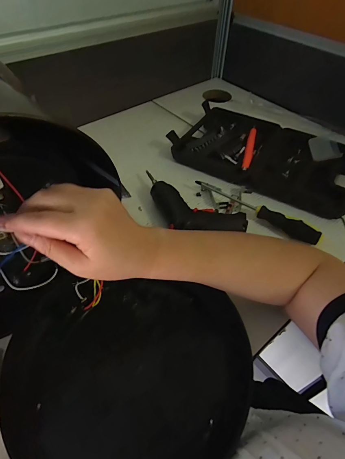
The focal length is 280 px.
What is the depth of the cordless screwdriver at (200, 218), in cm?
47.6
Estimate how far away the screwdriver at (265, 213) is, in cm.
47.3
